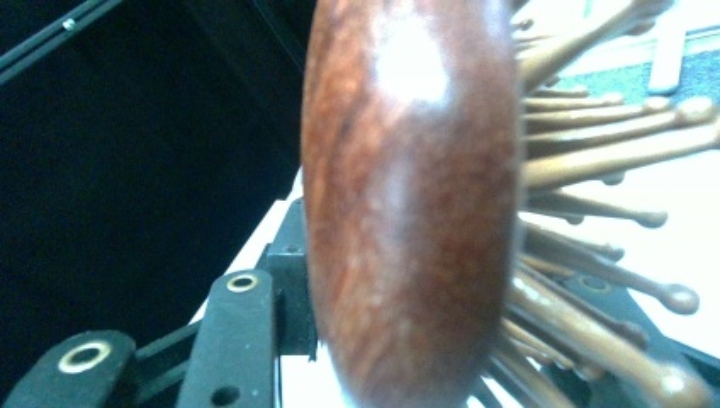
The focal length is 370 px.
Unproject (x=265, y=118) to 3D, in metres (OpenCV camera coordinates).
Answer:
(-0.331, -0.302, 1.307)

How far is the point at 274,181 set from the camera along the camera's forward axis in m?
1.39

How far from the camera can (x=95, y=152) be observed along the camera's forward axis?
0.95 metres

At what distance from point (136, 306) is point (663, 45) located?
194.8 centimetres

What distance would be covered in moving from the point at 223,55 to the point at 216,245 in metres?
0.62

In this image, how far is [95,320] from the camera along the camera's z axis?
40.02 inches

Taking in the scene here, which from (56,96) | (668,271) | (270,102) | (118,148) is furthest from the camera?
(270,102)

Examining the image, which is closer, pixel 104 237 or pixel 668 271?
pixel 668 271

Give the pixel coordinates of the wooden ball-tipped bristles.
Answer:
(612,153)

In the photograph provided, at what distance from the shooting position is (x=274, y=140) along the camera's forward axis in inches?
53.31

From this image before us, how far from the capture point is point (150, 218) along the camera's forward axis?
3.556 feet

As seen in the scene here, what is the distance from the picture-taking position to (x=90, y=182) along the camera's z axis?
0.96m

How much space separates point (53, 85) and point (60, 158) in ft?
0.56

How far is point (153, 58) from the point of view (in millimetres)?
1018

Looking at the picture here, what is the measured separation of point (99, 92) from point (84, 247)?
40.7 centimetres

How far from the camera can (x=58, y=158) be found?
0.90m

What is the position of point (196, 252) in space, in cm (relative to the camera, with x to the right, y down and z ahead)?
(-53.5, 16.0, 120.8)

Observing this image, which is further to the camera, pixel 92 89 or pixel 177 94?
pixel 177 94
